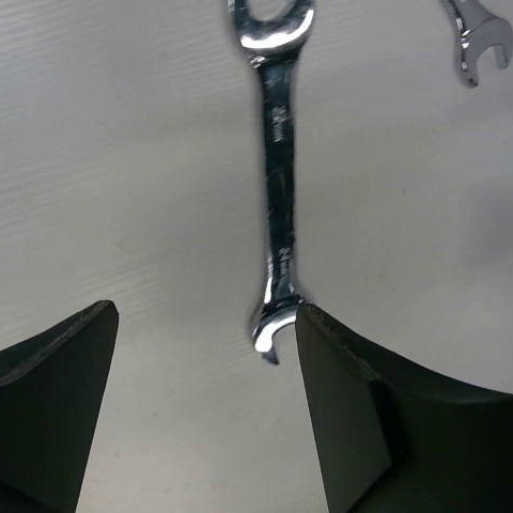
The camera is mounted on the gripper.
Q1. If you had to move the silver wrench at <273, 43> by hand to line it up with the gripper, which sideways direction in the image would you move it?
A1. left

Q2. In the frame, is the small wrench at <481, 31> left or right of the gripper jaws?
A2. right

